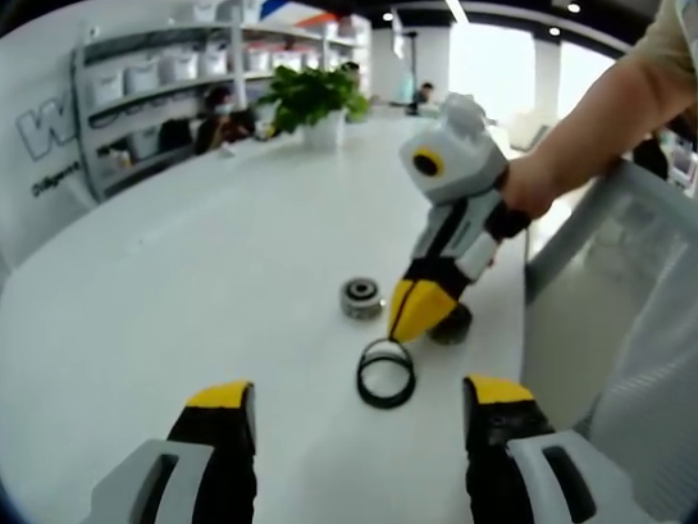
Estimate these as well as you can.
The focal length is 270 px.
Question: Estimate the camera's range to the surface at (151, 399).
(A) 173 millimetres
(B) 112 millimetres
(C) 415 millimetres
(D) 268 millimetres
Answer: (A) 173 millimetres

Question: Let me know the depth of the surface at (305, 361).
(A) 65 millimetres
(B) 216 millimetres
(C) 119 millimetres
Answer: (B) 216 millimetres

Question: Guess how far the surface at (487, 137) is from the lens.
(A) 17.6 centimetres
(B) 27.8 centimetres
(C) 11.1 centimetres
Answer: (A) 17.6 centimetres

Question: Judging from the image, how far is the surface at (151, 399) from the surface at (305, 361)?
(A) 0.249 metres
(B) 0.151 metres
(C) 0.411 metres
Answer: (B) 0.151 metres

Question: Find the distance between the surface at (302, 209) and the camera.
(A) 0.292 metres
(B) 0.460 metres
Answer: (B) 0.460 metres

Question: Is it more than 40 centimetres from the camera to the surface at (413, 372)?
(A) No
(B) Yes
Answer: (A) No

